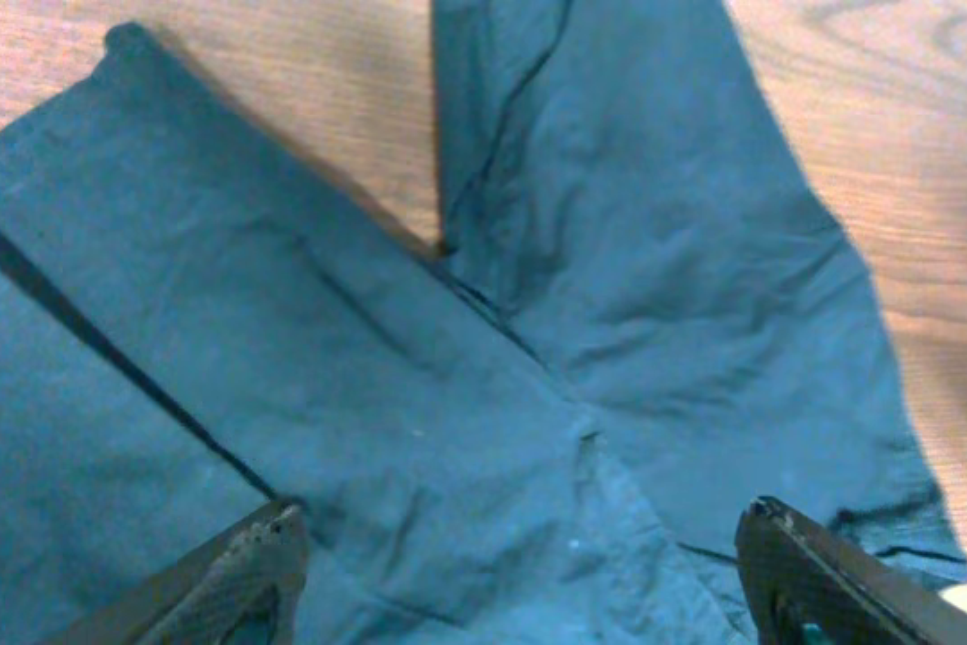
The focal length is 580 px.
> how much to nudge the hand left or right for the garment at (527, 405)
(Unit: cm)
0.1 to the right
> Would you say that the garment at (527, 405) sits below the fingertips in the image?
no
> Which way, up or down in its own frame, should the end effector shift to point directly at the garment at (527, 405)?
down
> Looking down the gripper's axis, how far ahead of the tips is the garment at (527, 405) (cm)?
18.2
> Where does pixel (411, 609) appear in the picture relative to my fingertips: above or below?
below
